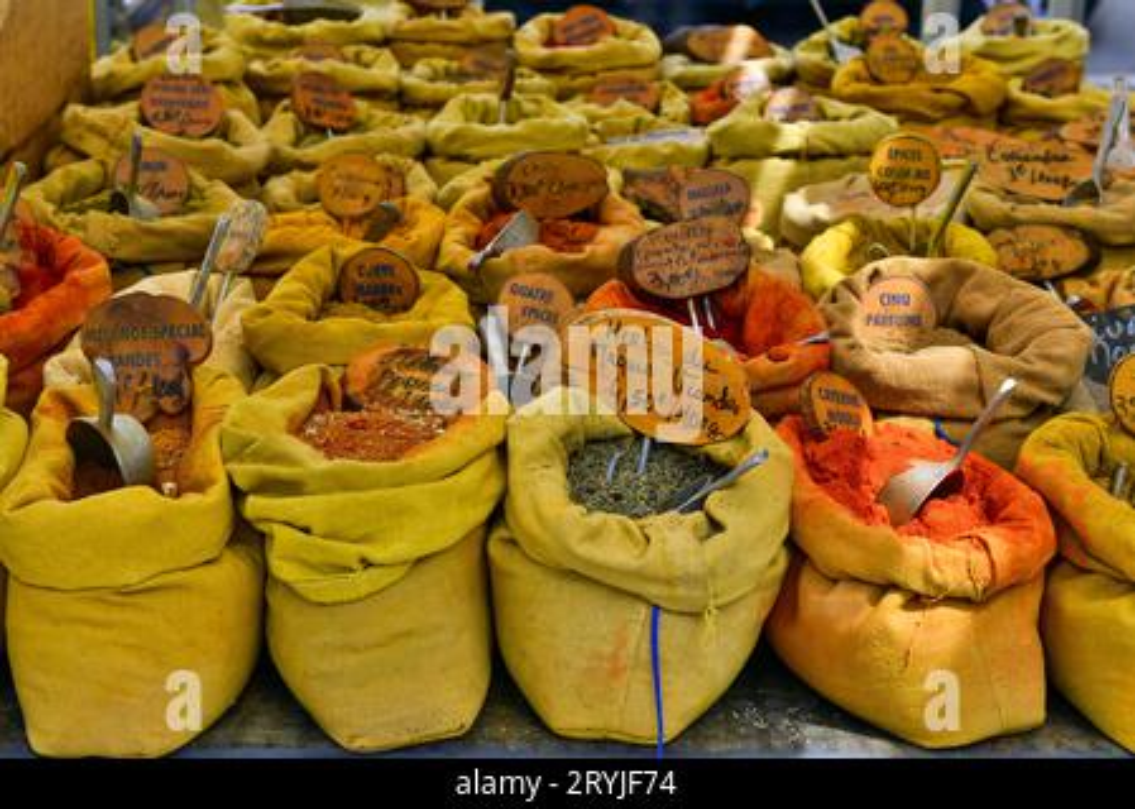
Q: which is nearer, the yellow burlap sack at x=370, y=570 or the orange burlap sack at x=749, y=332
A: The yellow burlap sack.
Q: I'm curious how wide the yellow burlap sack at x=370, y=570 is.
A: Around 0.22 meters.
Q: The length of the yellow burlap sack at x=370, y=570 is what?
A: Around 0.33 meters.
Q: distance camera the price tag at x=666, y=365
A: Around 1.78 meters.
